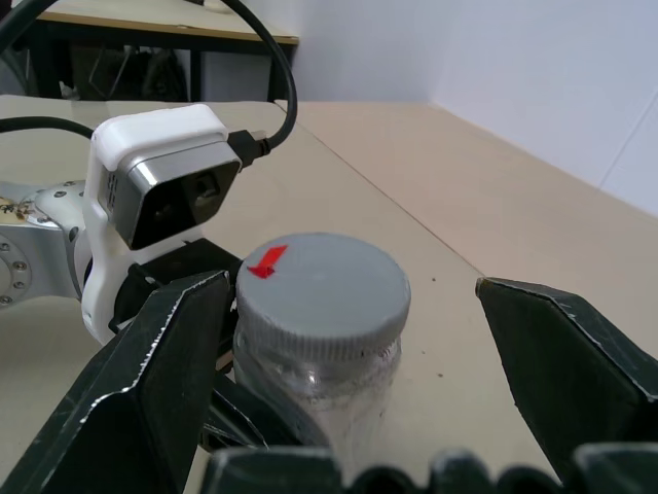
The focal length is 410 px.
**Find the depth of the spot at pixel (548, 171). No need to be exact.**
673 millimetres.

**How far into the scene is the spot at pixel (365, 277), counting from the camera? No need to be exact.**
112 millimetres.

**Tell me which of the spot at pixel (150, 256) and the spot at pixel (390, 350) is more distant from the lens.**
The spot at pixel (150, 256).

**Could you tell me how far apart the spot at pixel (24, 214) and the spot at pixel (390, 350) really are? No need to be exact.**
189 millimetres.

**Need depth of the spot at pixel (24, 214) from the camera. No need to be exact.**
193 millimetres.

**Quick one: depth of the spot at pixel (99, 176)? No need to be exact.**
132 millimetres.

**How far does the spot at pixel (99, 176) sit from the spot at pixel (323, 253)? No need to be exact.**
79 millimetres.

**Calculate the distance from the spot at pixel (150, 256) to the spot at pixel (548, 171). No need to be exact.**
690 millimetres.

